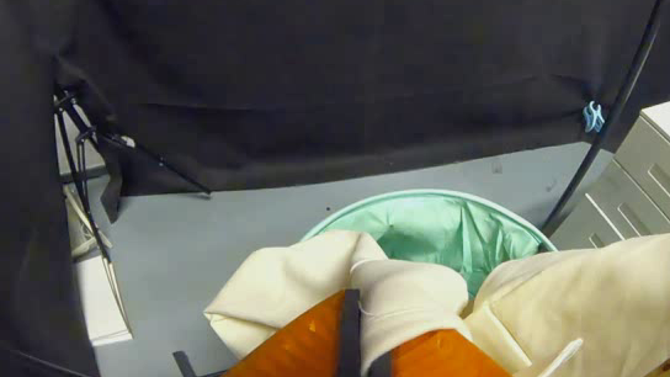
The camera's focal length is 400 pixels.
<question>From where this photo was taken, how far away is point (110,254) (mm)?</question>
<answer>approximately 889 mm</answer>
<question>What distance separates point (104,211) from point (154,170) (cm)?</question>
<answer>approximately 22.4 cm</answer>
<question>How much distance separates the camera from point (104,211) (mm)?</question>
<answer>approximately 973 mm</answer>
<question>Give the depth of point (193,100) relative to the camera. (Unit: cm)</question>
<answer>approximately 81.9 cm</answer>
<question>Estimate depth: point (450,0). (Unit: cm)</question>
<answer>approximately 69.9 cm</answer>
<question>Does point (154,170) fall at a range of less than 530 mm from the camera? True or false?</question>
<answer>false</answer>
